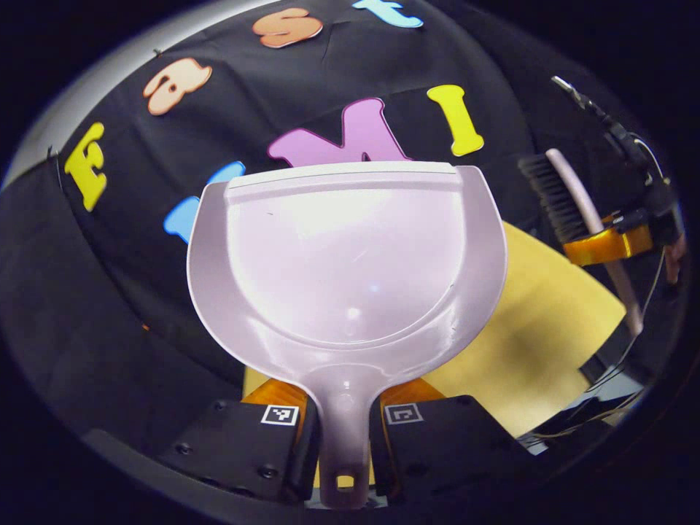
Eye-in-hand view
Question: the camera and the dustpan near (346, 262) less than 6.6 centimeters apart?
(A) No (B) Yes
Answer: A

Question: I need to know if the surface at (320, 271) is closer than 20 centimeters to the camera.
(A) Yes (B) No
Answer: A

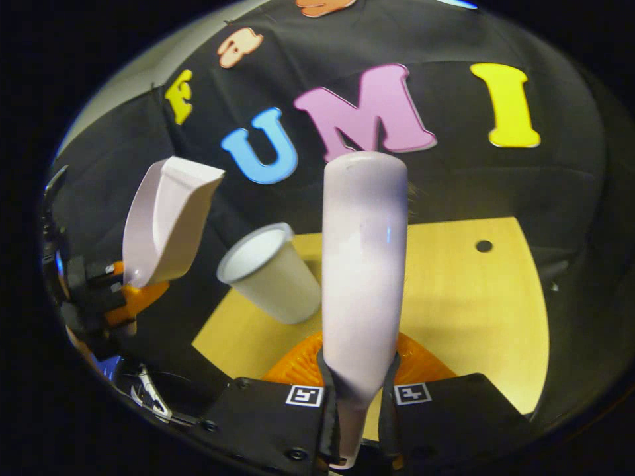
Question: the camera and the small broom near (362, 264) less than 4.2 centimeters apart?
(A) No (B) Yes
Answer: A

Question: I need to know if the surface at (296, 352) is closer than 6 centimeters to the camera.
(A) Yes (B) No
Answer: B

